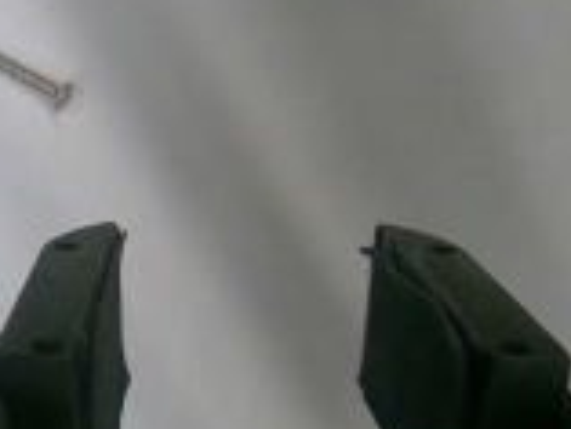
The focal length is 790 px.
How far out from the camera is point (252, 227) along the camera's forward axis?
0.621ft

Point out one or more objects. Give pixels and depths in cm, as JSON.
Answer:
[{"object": "screw", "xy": [23, 74], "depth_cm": 17.6}]

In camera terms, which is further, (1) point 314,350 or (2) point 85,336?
(1) point 314,350

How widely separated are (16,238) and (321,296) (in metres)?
0.074

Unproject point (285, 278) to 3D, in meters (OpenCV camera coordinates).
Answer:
(-0.001, 0.016, 0.192)

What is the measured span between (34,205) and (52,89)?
0.089 ft

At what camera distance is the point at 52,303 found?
0.265 feet

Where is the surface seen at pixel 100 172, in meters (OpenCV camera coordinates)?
(-0.043, -0.010, 0.181)

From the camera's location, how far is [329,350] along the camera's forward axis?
0.640ft

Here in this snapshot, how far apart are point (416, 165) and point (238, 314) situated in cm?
5.6

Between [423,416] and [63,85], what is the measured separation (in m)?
0.124

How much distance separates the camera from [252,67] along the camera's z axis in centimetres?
18.7

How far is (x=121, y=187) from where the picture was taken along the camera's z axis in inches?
7.19

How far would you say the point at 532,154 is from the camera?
0.660ft

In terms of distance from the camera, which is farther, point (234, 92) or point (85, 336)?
point (234, 92)

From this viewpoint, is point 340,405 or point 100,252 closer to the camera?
point 100,252

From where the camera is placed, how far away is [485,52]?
0.197m

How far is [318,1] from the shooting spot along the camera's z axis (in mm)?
189
